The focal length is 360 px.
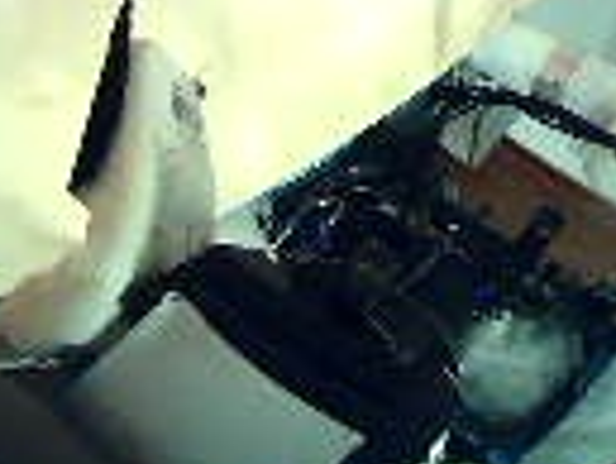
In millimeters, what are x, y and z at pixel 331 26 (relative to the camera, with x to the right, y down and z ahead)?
(15, -140, 238)

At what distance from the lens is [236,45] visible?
21.2cm

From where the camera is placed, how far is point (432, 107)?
1.806 feet

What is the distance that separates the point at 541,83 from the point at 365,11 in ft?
1.01

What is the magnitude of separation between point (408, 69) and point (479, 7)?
4.77 inches

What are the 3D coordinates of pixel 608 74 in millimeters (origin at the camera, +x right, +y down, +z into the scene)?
(371, -129, 358)

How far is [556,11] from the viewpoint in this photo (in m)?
1.02

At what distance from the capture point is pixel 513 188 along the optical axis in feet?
5.29

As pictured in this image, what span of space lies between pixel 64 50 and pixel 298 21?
0.15 metres

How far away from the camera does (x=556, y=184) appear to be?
153.0 centimetres

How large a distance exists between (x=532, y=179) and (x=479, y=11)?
145.2cm

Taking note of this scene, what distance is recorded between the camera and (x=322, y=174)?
0.52m

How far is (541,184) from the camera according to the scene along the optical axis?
5.108 ft

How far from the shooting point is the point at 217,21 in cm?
19.0

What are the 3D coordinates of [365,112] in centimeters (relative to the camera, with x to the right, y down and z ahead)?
(5.6, -11.3, 36.0)

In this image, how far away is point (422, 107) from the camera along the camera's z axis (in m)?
0.53
